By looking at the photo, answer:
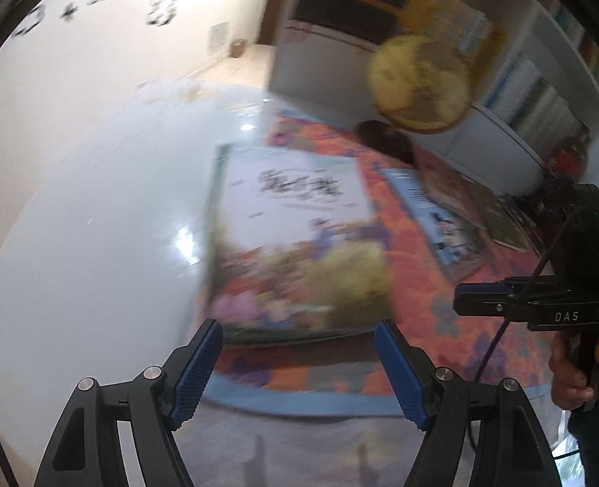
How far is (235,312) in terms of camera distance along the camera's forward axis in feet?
0.580

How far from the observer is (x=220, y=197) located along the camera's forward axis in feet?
0.762

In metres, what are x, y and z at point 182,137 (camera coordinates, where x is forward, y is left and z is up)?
(0.350, 0.187, 0.174)

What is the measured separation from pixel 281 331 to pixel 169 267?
13.5 cm

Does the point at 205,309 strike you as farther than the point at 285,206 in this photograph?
No

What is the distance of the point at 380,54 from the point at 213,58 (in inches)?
116.66

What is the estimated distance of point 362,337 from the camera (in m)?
0.232

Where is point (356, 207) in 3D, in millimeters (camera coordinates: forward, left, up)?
(273, -63, 40)

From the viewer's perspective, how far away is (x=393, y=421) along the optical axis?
0.189 m

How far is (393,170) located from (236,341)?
365 mm

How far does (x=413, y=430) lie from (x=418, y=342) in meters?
0.100

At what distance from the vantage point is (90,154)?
28.8 centimetres

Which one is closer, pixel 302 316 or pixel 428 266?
pixel 302 316

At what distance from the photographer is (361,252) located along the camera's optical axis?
0.240 meters

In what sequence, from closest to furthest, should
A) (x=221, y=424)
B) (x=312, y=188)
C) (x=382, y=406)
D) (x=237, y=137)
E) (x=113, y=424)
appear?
(x=113, y=424)
(x=221, y=424)
(x=382, y=406)
(x=312, y=188)
(x=237, y=137)

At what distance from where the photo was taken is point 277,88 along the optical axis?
19.99 inches

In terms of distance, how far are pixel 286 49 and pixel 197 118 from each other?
0.818 feet

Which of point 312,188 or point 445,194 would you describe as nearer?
point 312,188

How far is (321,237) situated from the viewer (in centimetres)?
23.8

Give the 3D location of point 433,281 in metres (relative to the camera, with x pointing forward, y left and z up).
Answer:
(0.296, -0.177, -0.048)

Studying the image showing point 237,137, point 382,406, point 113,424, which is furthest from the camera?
point 237,137

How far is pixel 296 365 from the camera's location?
203 millimetres

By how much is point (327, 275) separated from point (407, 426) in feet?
0.591
